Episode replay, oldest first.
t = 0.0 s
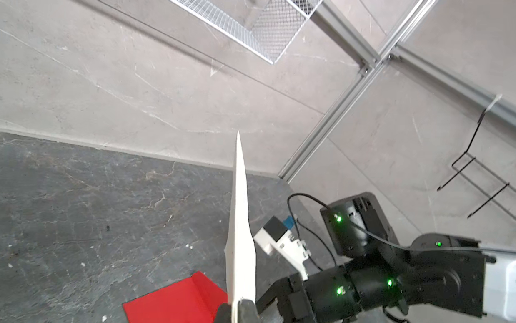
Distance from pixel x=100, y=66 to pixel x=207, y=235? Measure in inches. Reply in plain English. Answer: Straight line: 12.9 inches.
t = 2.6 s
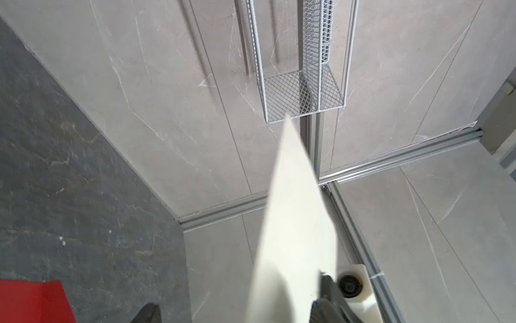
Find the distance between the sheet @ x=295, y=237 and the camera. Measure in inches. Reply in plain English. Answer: Estimated at 5.0 inches.
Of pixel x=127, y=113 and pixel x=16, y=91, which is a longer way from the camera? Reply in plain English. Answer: The farther one is pixel x=127, y=113.
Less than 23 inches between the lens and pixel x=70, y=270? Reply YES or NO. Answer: YES
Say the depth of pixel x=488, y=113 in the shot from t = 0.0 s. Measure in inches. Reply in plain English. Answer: Approximately 25.6 inches.
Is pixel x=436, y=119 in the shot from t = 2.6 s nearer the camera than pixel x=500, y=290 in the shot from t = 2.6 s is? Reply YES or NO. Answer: NO
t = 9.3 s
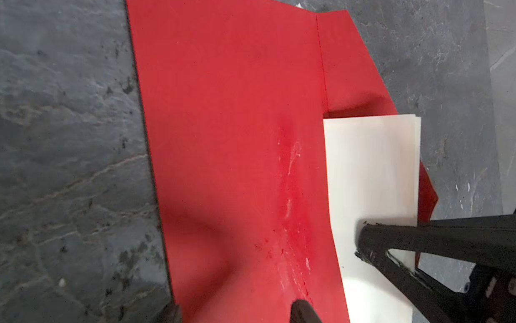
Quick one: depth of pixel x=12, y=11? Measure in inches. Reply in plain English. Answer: It's roughly 2.8 inches from the lens.
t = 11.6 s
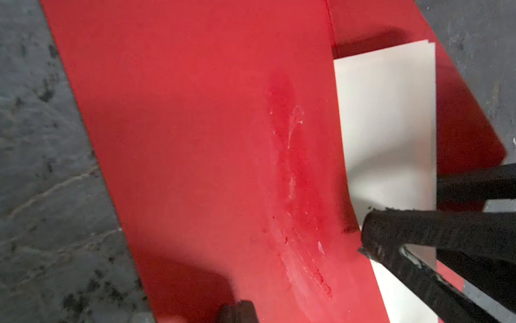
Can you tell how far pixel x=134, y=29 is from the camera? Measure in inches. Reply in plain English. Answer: About 3.1 inches from the camera.
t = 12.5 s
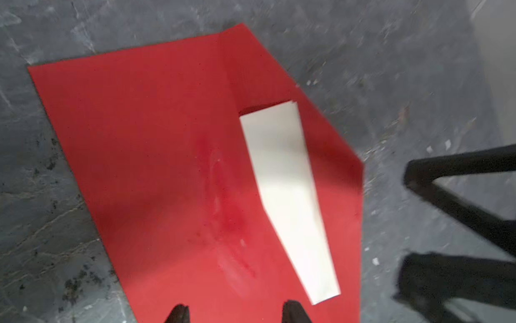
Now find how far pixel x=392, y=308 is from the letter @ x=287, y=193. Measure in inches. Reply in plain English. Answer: Somewhere around 5.9 inches.
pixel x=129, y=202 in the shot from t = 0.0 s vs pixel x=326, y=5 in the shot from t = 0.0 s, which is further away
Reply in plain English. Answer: Pixel x=326, y=5 in the shot from t = 0.0 s is more distant.
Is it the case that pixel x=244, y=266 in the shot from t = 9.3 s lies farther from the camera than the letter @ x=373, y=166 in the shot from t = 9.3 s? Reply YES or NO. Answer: NO
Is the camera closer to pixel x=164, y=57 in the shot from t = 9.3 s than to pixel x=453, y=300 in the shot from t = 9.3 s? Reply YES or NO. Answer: YES
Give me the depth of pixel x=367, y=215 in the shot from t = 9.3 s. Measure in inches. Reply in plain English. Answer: The depth is 6.4 inches.
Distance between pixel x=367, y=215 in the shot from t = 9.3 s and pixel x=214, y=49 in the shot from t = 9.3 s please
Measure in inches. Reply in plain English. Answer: About 4.6 inches, straight-line.
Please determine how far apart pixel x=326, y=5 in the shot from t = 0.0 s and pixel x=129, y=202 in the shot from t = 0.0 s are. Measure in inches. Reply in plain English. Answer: Around 20.7 inches, point to point.
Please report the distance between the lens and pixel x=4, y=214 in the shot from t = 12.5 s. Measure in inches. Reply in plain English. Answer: Pixel x=4, y=214 in the shot from t = 12.5 s sits about 4.3 inches away.
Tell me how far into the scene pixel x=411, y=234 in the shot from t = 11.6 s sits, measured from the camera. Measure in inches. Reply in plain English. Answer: That's 4.2 inches.
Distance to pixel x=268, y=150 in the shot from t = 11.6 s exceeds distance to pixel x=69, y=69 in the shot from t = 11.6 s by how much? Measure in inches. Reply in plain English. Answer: Pixel x=268, y=150 in the shot from t = 11.6 s sits 1.4 inches further back.
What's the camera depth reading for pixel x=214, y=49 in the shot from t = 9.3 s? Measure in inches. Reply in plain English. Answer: It's about 4.5 inches away.
